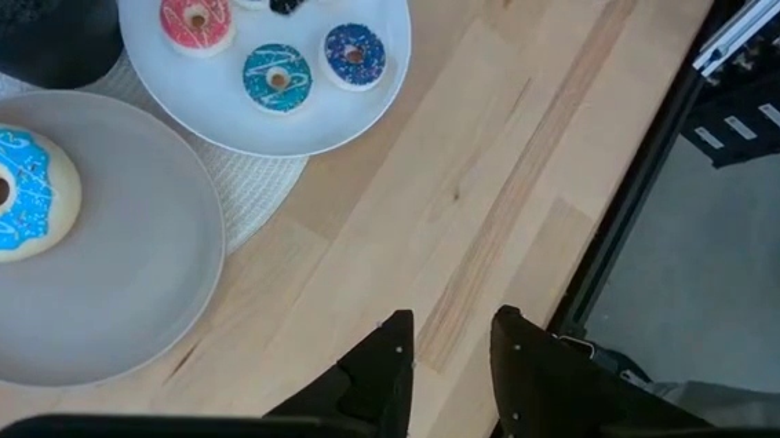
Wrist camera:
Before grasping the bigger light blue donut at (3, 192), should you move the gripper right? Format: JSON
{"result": false}
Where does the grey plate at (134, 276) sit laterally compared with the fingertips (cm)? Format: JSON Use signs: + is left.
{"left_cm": 18.9}
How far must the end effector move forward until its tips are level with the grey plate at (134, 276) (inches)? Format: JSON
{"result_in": 7.1}
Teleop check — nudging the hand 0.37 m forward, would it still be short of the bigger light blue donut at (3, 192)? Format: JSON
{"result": false}
